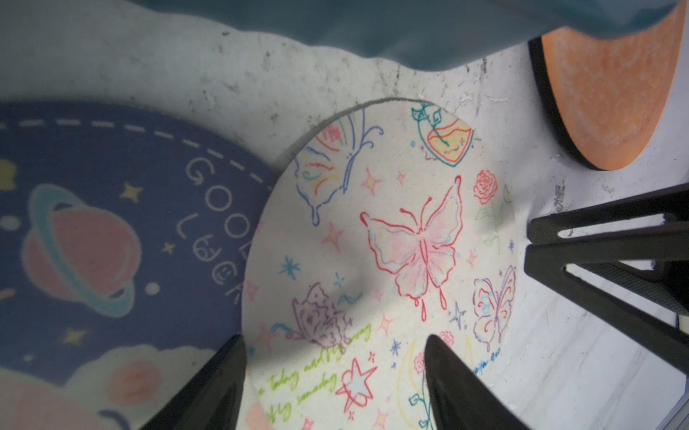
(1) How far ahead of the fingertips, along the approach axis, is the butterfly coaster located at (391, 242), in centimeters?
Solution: 3.9
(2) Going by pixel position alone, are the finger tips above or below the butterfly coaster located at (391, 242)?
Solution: Below
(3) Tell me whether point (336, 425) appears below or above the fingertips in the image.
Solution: Below
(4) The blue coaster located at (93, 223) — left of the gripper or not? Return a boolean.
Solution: True
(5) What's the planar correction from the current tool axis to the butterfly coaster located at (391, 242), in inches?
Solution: 1.0 right and 0.8 up
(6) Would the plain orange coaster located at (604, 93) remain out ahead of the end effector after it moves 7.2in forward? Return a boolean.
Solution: False
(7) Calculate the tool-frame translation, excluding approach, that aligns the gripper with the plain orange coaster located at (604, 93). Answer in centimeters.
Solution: 19.3 right and 8.1 up
